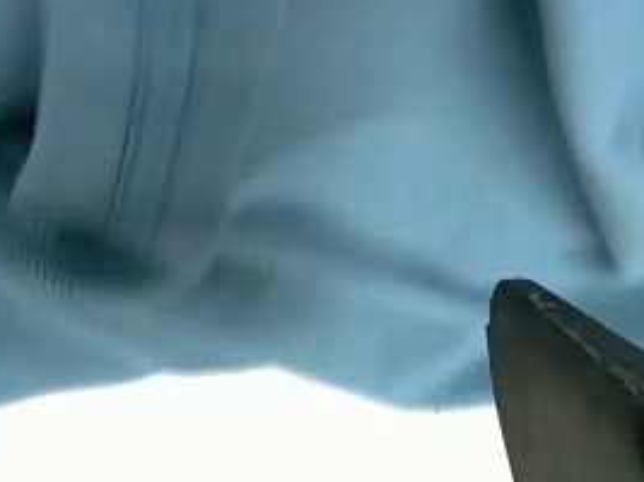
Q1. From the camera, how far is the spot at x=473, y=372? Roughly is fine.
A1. Close to 223 mm.

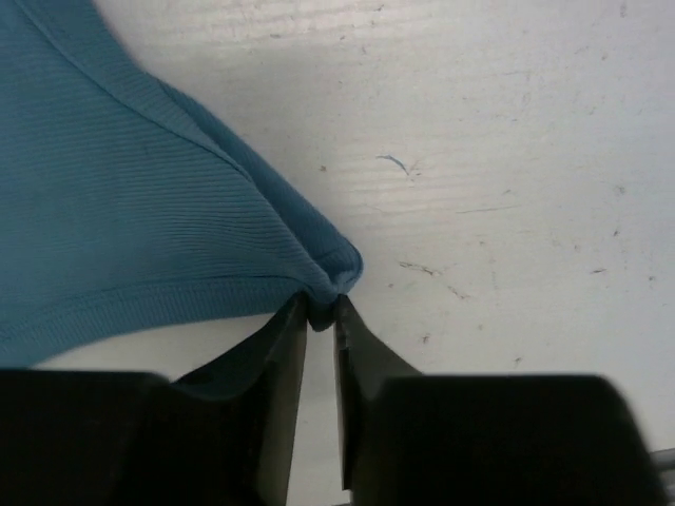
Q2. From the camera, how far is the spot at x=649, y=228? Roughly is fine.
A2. Close to 177 mm.

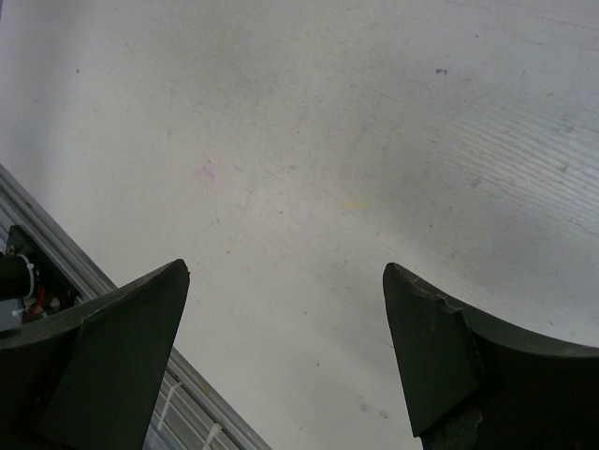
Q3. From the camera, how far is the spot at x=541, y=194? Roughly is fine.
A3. Close to 216 mm.

